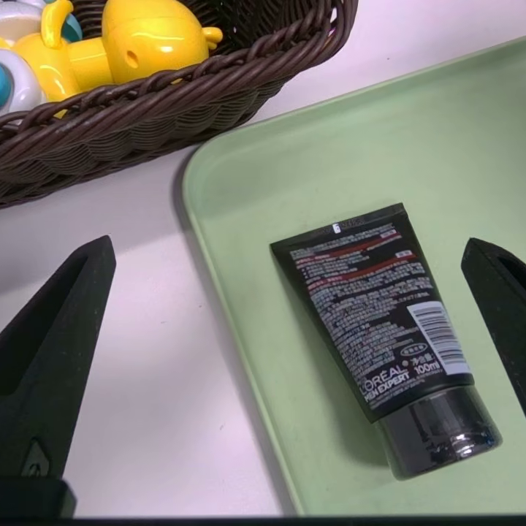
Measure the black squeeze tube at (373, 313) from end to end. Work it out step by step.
True span ≈ 12.9 cm
Opposite edges: (335, 222), (438, 467)
Apparent span = √((438 - 335)² + (467 - 222)²) = 266 px
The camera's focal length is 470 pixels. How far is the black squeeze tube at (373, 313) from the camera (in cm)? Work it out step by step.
Distance = focal length · true span / apparent span = 470 · 12.9 / 266 = 22.8 cm
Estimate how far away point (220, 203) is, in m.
0.266
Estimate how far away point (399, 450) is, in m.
0.194
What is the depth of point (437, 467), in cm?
18.4
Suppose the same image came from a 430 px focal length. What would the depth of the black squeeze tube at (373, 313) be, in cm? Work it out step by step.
Distance = focal length · true span / apparent span = 430 · 12.9 / 266 = 20.9 cm
